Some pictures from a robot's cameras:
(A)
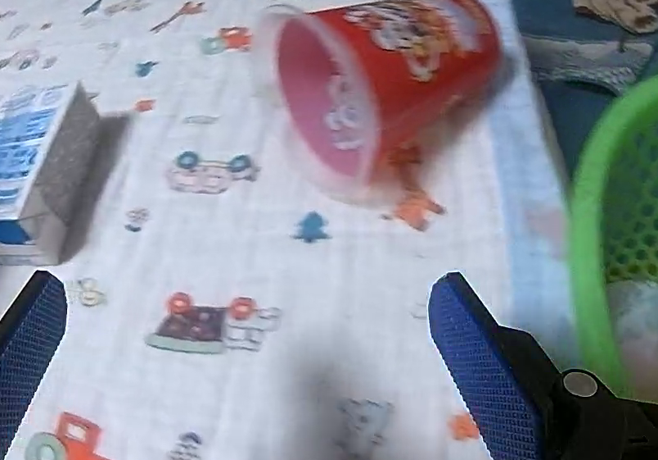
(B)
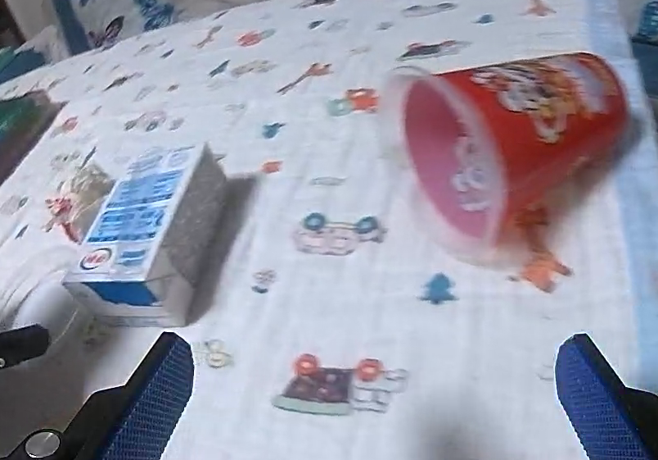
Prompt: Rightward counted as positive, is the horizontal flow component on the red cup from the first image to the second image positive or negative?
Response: positive

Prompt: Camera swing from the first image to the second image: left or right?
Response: left

